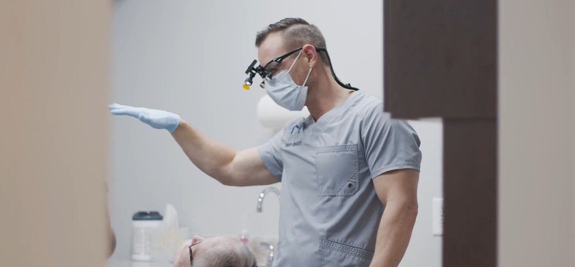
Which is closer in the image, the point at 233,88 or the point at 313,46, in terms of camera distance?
the point at 313,46

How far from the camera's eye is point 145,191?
345 cm

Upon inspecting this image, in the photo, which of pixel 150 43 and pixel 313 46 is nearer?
pixel 313 46

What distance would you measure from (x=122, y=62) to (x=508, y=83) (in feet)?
10.7

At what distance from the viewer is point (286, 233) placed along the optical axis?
6.72ft

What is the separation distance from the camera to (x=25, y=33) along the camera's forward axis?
39 cm

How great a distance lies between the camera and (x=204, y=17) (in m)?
3.36

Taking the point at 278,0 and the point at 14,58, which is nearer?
the point at 14,58

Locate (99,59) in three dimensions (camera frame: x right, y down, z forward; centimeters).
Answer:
(-14, -5, 43)

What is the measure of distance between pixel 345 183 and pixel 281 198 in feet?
1.06

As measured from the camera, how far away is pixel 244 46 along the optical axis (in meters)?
3.27

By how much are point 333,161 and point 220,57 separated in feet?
5.01

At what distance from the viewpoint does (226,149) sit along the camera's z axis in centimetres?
239

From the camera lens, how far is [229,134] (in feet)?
10.7

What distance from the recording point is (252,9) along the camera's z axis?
3266 mm

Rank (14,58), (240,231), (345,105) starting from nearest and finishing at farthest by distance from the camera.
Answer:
(14,58) < (345,105) < (240,231)

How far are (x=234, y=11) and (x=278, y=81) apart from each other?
125 cm

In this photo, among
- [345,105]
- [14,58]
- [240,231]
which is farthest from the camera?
[240,231]

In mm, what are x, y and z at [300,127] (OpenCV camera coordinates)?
(47, -21, 2156)

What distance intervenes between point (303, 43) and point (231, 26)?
1.24m

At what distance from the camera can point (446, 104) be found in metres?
0.56

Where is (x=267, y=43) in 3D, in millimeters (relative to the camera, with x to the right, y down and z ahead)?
(-76, -334, 2180)

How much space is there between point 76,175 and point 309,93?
1.77 meters
